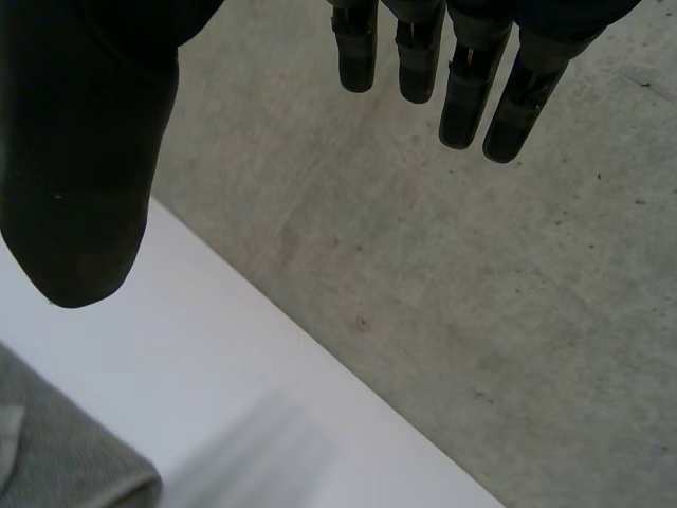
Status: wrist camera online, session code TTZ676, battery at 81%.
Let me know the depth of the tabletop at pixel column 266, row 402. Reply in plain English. I'd estimate 512 millimeters.
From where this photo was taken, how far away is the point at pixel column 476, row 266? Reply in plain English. 602 millimeters, roughly.
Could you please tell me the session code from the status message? The session code is TTZ676.
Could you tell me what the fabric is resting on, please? The fabric is resting on a smooth, plain white surface.
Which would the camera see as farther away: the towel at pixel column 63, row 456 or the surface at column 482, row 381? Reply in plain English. My answer is the surface at column 482, row 381.
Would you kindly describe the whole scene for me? The view looks down past the dark fingers of a robotic hand at the top of the frame. Below them, a plain white surface with a soft shadow and some grey fabric fills the lower left, while a mottled grey, concrete-like floor takes up most of the rest.
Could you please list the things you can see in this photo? I can see black robotic fingers, a smooth white surface, a piece of grey fabric and a speckled grey floor.
